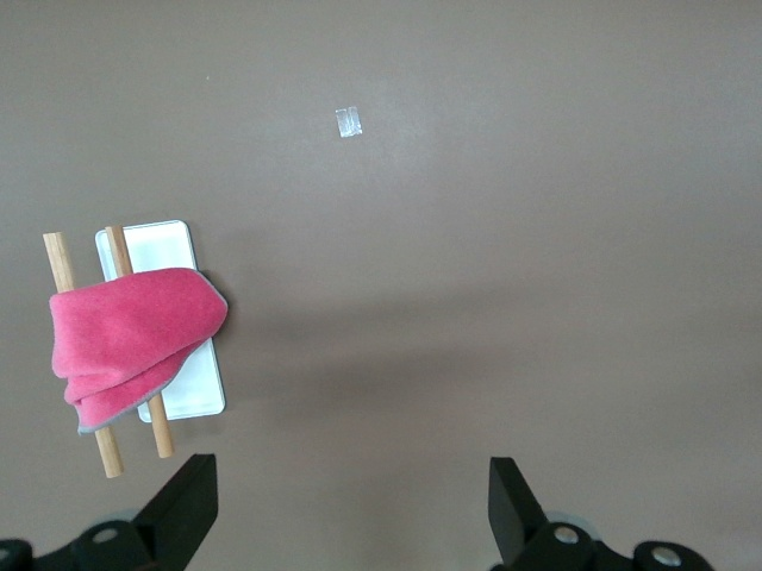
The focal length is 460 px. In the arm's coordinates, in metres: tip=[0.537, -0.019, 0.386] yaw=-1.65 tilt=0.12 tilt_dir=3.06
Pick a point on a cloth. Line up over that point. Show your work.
Cloth: at (125, 332)
Going straight down, the gripper lands at: (375, 274)
Gap right in the picture ≈ -0.233 m
Gap up in the picture ≈ -0.027 m
Picture right, in the arm's axes = (cos(yaw), sin(yaw)) = (cos(-1.65), sin(-1.65)) = (-0.079, -0.997)
Picture up, in the arm's axes = (-sin(yaw), cos(yaw)) = (0.997, -0.079)
Move = gap right × picture right + gap up × picture up = -0.233 × (-0.079, -0.997) + (-0.027) × (0.997, -0.079) = (-0.009, 0.234) m
New position = tip + move = (0.537, -0.019) + (-0.009, 0.234) = (0.528, 0.215) m
Length of the move = √((-0.009)² + 0.234²) = 0.234 m
Lined up already (within 0.02 m)? 0.234 ≥ 0.02, so no
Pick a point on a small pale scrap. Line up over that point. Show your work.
Small pale scrap: at (348, 118)
Going straight down, the gripper lands at: (375, 274)
Gap right in the picture ≈ -0.026 m
Gap up in the picture ≈ 0.177 m
Picture right, in the arm's axes = (cos(yaw), sin(yaw)) = (cos(-1.65), sin(-1.65)) = (-0.079, -0.997)
Picture up, in the arm's axes = (-sin(yaw), cos(yaw)) = (0.997, -0.079)
Move = gap right × picture right + gap up × picture up = -0.026 × (-0.079, -0.997) + 0.177 × (0.997, -0.079) = (0.179, 0.012) m
New position = tip + move = (0.537, -0.019) + (0.179, 0.012) = (0.716, -0.007) m
Length of the move = √(0.179² + 0.012²) = 0.179 m
Lined up already (within 0.02 m)? 0.179 ≥ 0.02, so no
